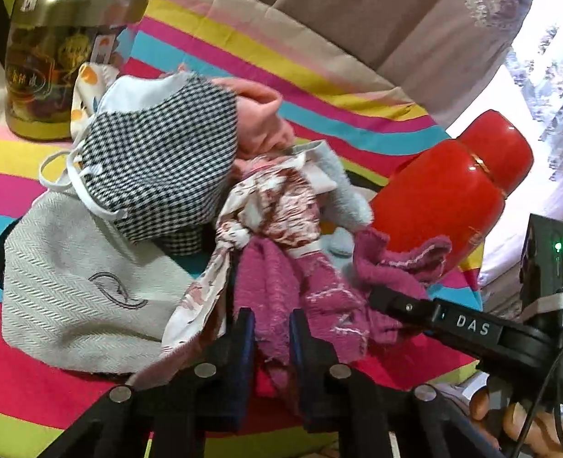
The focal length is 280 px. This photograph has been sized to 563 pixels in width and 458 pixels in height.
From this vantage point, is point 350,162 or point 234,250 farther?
point 350,162

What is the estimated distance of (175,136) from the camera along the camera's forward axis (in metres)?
0.150

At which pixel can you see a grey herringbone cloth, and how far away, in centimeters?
(65, 287), 8.7 centimeters

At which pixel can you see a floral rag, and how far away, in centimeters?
[270, 200], 17.9 centimeters

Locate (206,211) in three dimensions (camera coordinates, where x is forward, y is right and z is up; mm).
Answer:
(164, -44, 10)

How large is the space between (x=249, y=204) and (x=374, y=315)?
0.108 meters

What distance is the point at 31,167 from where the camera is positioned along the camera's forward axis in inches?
6.38

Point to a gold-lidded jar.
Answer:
(60, 49)

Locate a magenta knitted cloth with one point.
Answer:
(289, 287)

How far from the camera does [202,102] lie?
0.517ft

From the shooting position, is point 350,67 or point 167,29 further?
point 350,67

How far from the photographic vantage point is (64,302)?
86mm

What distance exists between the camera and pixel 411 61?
1.773 feet

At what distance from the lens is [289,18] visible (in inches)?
17.58

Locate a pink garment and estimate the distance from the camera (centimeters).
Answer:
(261, 118), 22.1 centimeters

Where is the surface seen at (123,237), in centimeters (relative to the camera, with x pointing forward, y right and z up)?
(13.8, -8.6, -0.4)

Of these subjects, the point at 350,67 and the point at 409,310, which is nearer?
the point at 409,310

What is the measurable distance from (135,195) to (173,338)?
7.1 cm

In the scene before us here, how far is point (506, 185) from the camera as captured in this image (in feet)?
0.748

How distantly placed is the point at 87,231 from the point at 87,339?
0.174ft

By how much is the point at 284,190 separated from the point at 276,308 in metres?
0.081

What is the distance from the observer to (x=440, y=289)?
373mm

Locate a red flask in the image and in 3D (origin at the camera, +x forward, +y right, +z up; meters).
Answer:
(453, 182), at (0.250, 0.176, 0.049)
